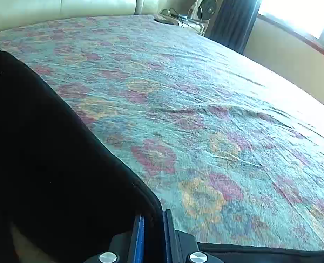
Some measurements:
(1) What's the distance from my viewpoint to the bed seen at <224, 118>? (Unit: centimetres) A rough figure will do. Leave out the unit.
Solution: 51
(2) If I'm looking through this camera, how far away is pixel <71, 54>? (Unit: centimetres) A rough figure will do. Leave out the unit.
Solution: 60
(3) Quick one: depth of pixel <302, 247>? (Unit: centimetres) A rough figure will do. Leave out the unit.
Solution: 26
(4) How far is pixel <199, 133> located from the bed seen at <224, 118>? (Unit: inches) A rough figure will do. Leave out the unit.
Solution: 5
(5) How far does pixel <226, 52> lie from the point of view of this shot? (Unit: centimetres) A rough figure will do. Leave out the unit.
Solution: 120
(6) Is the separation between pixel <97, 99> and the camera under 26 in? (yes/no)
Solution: Yes.
